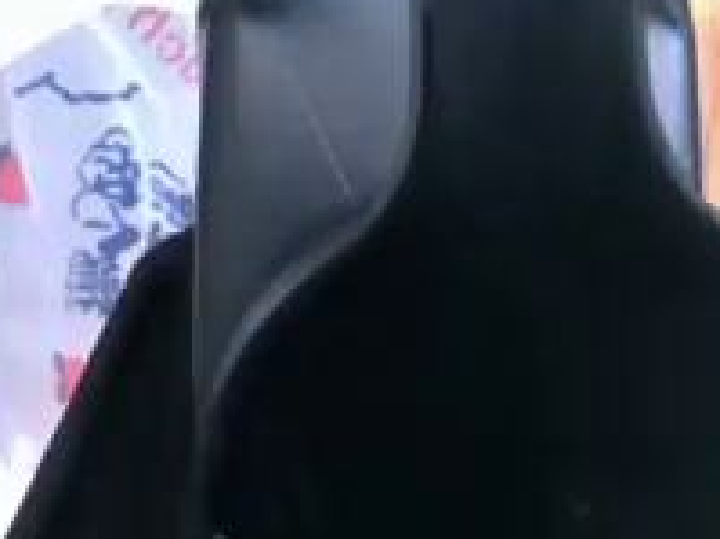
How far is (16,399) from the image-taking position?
1.737ft

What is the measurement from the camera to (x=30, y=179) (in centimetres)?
46.9

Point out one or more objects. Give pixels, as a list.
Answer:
- dark pack (537, 406)

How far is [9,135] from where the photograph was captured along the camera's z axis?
1.506 ft

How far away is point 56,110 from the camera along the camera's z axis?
447 mm

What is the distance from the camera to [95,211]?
47.3cm
